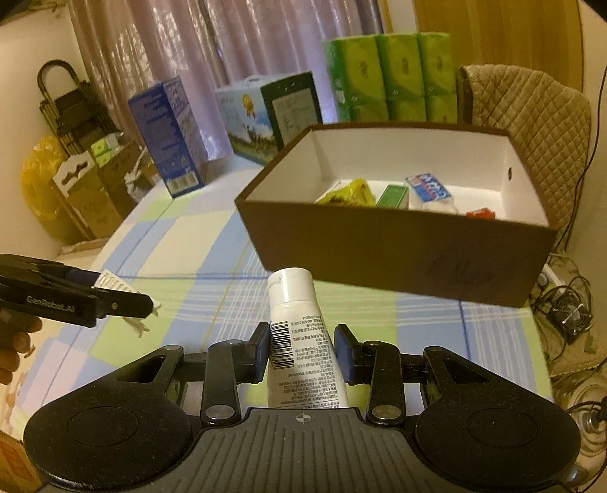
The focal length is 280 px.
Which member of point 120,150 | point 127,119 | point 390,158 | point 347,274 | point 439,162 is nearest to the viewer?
point 347,274

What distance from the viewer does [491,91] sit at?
44.4 cm

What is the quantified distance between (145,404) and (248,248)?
395 mm

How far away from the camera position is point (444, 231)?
0.230 meters

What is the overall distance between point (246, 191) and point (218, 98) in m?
0.467

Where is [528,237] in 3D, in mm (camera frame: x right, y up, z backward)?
(200, 22, -192)

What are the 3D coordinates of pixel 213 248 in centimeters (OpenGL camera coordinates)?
(-15.1, 2.2, -46.4)

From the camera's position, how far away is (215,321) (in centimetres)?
35.0

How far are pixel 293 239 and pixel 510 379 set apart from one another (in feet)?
0.921

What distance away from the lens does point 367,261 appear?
300 millimetres

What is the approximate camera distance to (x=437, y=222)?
22.6 centimetres

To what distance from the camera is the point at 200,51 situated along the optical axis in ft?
3.828

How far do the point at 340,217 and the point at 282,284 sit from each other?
0.469ft

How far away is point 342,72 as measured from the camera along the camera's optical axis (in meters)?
0.410

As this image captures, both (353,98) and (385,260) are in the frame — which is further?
(353,98)

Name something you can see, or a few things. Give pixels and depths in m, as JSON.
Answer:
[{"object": "white tube", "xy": [300, 341], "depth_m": 0.128}]

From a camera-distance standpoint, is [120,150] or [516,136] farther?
[120,150]

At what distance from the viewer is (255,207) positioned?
306 mm
